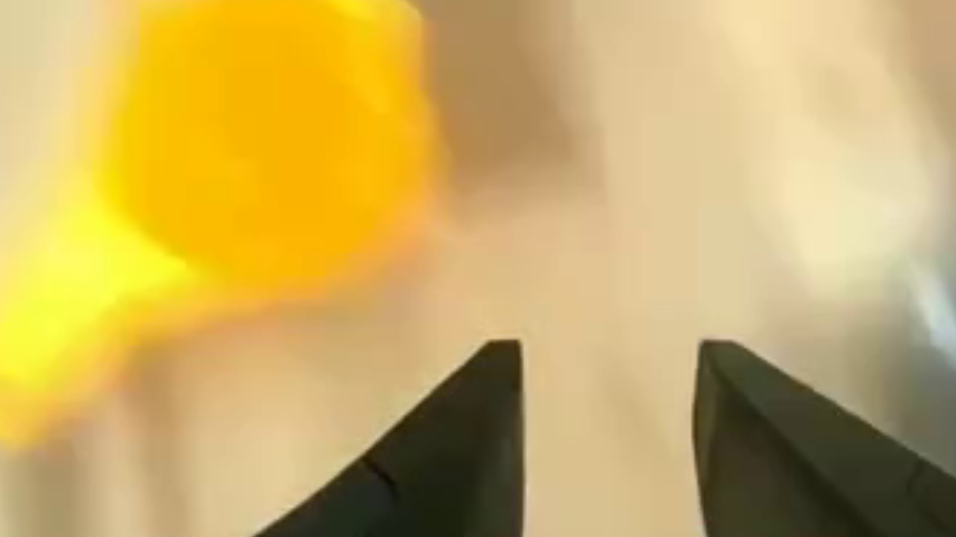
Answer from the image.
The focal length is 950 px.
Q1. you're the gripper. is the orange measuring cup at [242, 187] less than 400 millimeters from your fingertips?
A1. Yes

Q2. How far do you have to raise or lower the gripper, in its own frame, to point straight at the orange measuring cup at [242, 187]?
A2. Down: 25 millimeters

